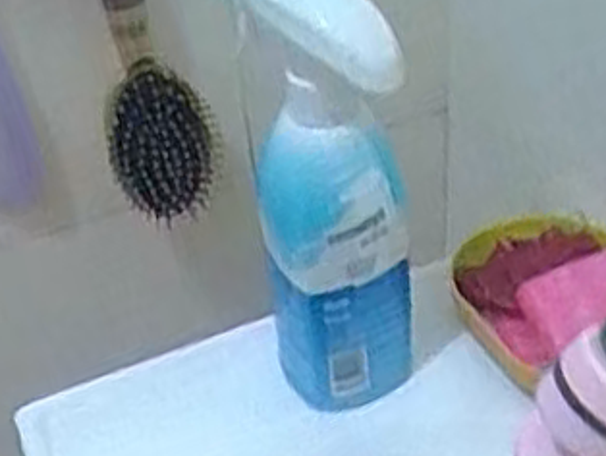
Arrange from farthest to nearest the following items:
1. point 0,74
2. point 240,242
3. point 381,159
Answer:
point 240,242 > point 0,74 > point 381,159

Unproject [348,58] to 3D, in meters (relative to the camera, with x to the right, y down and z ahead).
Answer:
(0.019, -0.070, 0.484)

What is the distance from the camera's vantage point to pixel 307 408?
0.603 meters

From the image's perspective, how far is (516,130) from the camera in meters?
0.856

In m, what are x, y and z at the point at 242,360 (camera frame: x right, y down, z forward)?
(-0.034, 0.073, 0.631)

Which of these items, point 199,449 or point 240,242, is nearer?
point 199,449

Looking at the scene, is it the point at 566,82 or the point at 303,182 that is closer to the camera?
the point at 303,182

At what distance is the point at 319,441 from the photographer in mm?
589

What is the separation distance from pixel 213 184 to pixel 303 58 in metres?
0.282

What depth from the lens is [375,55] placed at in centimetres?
48.6

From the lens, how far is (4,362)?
811 millimetres

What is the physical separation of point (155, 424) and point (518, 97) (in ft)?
1.268

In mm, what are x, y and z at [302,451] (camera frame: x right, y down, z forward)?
(0, 116, 589)

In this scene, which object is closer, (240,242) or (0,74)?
(0,74)

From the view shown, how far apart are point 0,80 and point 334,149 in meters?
0.292

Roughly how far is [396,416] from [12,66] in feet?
1.080

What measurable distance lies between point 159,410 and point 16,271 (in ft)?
0.670

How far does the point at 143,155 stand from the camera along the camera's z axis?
70.2 centimetres

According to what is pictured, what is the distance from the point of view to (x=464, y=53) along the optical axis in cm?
81.5

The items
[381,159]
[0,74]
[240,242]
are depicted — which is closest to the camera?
[381,159]

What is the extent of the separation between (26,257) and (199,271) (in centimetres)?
12.3

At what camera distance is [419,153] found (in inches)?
33.88

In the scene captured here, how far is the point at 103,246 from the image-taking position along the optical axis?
785 millimetres
